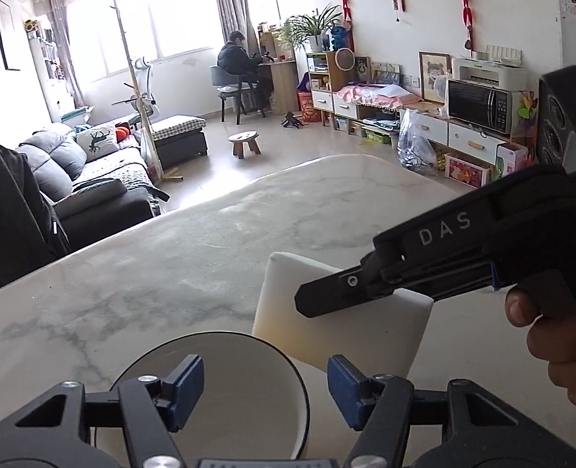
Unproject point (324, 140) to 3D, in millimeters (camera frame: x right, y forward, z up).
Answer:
(340, 3171, 869)

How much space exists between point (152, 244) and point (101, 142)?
2.78 metres

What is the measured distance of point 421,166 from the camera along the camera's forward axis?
7.722 feet

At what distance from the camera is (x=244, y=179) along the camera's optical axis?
2.56 metres

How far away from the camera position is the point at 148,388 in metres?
0.09

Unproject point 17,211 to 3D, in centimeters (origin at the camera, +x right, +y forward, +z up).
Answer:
(-73.5, 75.8, 8.7)

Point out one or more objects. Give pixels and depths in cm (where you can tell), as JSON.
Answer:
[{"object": "white sponge block", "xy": [323, 326], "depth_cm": 18.5}, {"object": "marble bench", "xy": [161, 255], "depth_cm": 41.6}, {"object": "bowl", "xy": [228, 407]}]

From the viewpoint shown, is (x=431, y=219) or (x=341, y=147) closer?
(x=431, y=219)

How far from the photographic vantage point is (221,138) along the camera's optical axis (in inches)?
146.08

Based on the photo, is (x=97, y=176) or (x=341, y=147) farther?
(x=341, y=147)

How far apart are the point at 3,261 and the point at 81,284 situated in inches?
23.75

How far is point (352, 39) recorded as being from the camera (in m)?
3.00

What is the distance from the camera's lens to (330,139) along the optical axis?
3.18 metres

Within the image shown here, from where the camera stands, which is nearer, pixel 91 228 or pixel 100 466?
pixel 100 466

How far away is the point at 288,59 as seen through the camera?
3989mm

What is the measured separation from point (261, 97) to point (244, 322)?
4.33 m

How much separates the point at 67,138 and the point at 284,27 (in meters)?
2.59

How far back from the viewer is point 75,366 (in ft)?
0.89
